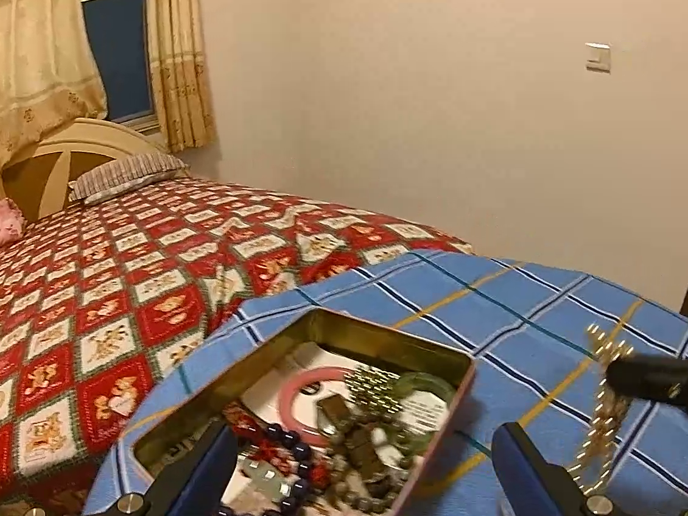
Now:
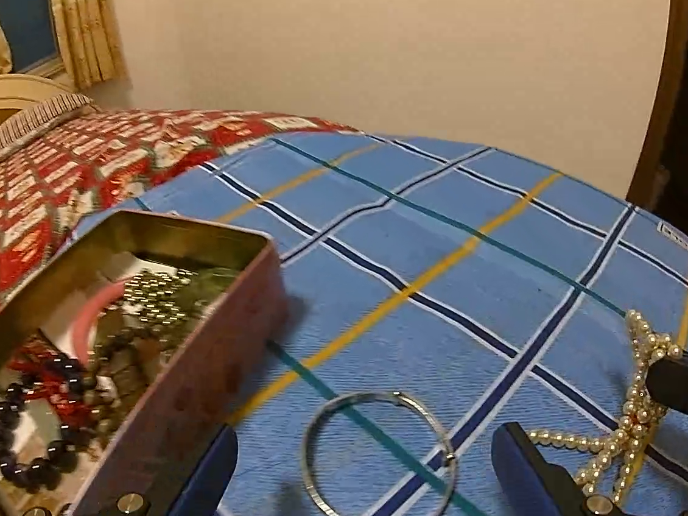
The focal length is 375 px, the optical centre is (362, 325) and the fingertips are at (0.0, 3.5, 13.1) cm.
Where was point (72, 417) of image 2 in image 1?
[304, 479]
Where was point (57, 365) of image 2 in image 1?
[272, 433]
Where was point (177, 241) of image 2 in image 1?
[358, 340]
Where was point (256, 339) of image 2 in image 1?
[452, 429]
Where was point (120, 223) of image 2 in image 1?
[316, 320]
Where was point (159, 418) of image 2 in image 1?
[419, 490]
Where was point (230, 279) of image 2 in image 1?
[429, 383]
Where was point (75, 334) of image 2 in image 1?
[281, 408]
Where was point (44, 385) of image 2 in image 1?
[262, 449]
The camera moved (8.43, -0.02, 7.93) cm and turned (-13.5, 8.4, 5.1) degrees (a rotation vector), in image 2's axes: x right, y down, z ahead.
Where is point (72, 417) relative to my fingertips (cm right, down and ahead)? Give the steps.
Same point in image 1: (304, 479)
Lens distortion: too large to triangulate
Depth ≈ 13.5 cm
Right of the camera ≈ -13.9 cm
Down from the camera ≈ 4.4 cm
From the fingertips = (right, down, depth) - fingertips = (-13.9, 4.4, 13.5) - (0.0, 3.5, 13.1) = (-13.9, 0.9, 0.4) cm
Is that point where the fingertips would close? no
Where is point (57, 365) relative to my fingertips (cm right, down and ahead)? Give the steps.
Same point in image 1: (272, 433)
Lens distortion: too large to triangulate
Depth ≈ 16.2 cm
Right of the camera ≈ -17.6 cm
Down from the camera ≈ 2.3 cm
From the fingertips = (right, down, depth) - fingertips = (-17.6, 2.3, 16.2) - (0.0, 3.5, 13.1) = (-17.6, -1.2, 3.1) cm
Is that point where the fingertips would close? no
